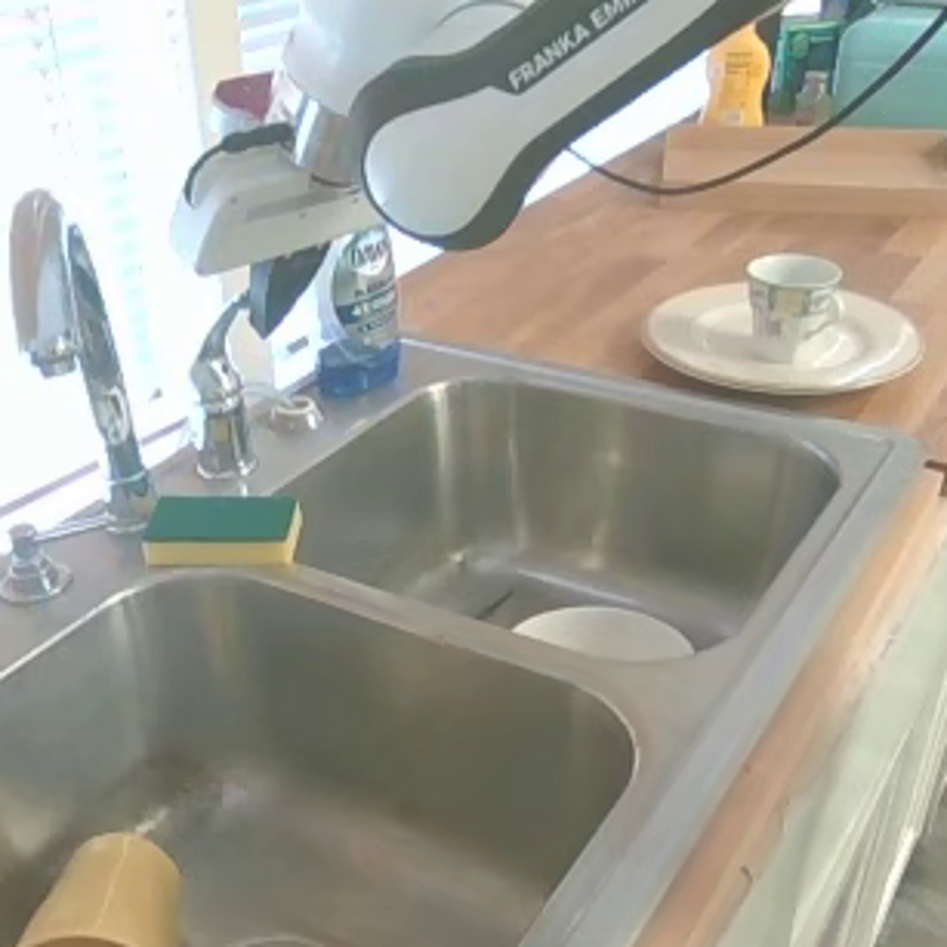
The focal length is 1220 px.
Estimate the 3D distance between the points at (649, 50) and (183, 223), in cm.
31.6
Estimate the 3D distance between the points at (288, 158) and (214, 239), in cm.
6.6
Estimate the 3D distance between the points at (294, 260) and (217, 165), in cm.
12.4
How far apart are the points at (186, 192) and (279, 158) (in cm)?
6.1
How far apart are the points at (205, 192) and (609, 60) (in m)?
0.272
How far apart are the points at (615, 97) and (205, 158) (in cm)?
25.9
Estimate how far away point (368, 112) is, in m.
0.610
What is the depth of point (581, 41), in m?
0.549
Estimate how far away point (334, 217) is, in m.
0.802
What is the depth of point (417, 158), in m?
0.599
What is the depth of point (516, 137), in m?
0.585
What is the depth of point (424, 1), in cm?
64.7
